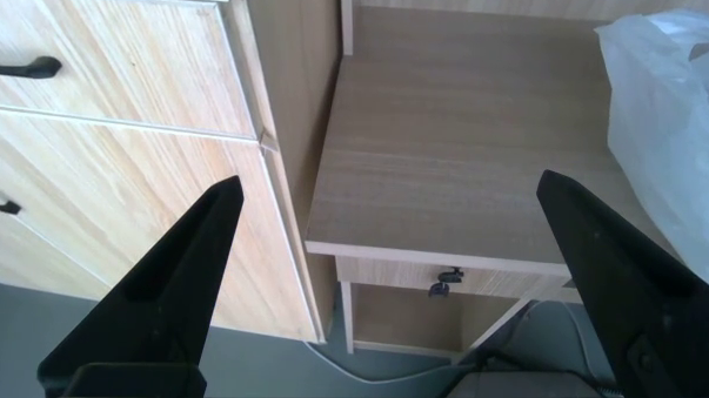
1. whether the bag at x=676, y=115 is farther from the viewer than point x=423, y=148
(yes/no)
No
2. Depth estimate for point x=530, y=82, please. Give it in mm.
Point x=530, y=82 sits about 580mm away.
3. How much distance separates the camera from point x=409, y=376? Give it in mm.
About 1001mm.
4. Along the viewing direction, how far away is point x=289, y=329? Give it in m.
0.897m or so.
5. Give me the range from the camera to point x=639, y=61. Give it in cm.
I'd say 36.1cm.
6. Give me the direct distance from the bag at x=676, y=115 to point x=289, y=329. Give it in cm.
It comes to 79.9cm.
